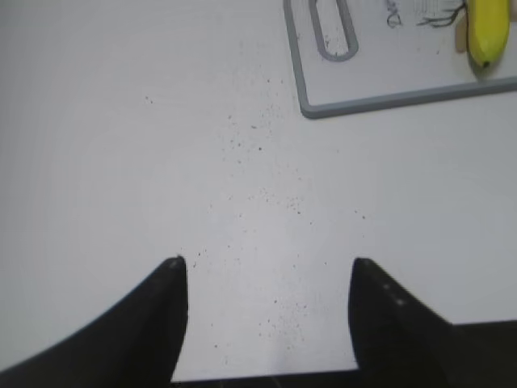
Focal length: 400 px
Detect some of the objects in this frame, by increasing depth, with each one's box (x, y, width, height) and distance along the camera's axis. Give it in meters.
- yellow banana: [468, 0, 43, 68], 0.365 m
- white cutting board: [291, 0, 226, 106], 0.394 m

